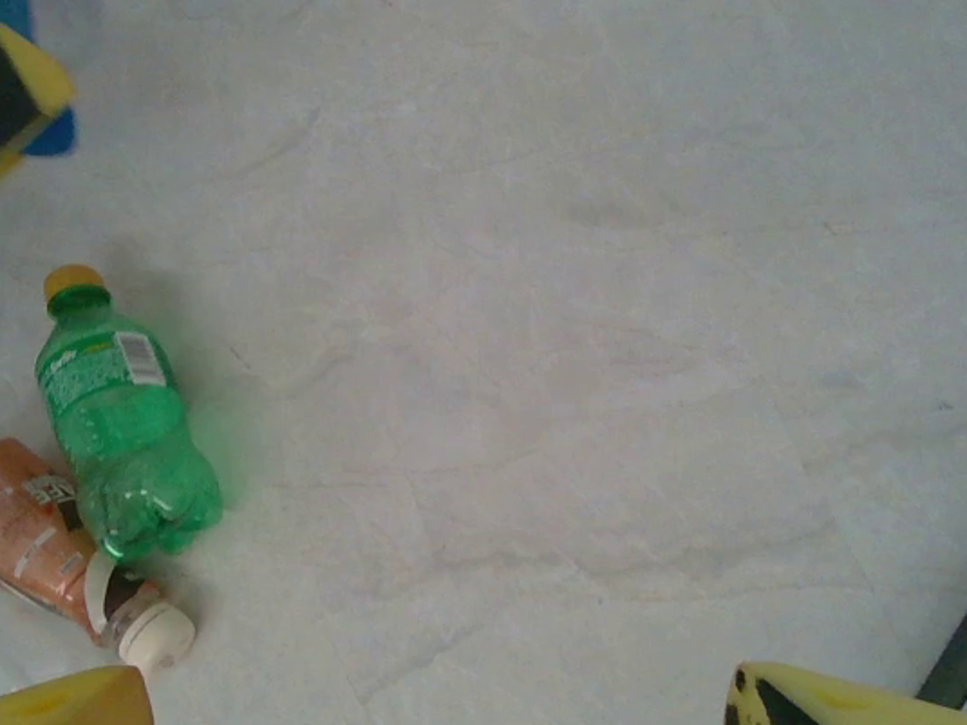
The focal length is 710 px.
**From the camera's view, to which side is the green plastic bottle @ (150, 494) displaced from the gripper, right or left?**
left

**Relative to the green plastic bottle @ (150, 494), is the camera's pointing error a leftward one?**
no

